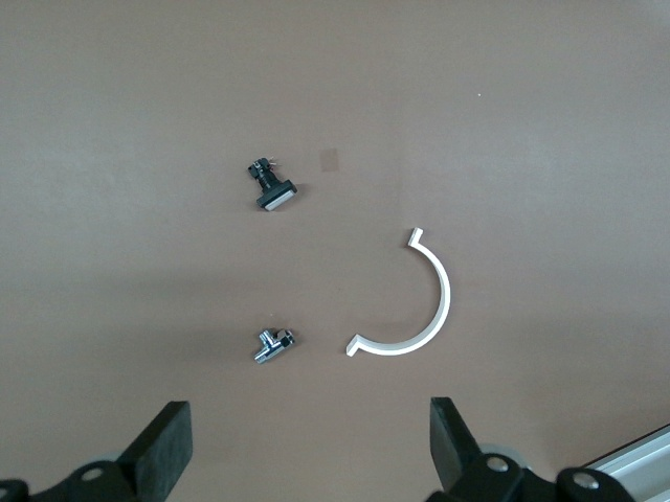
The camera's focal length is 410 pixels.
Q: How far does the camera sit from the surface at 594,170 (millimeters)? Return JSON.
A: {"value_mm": 539}
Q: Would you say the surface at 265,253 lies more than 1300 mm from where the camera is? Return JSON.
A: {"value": false}
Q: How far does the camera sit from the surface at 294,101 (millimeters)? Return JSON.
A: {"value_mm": 532}
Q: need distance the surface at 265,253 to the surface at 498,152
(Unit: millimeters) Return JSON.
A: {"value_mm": 341}
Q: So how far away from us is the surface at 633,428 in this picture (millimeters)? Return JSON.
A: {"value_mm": 571}
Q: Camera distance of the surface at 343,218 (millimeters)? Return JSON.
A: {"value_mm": 546}
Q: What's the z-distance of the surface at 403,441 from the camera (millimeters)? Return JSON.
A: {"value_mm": 575}
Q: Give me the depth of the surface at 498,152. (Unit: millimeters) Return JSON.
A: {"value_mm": 537}
